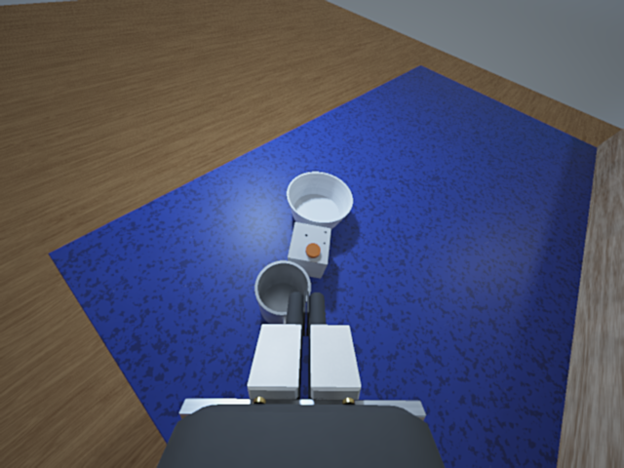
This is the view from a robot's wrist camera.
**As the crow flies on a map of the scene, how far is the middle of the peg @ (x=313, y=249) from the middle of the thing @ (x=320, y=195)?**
5 inches

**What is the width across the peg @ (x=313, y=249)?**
1 inch

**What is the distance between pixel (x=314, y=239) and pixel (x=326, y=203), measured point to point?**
6 inches

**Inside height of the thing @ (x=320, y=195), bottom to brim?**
2 inches

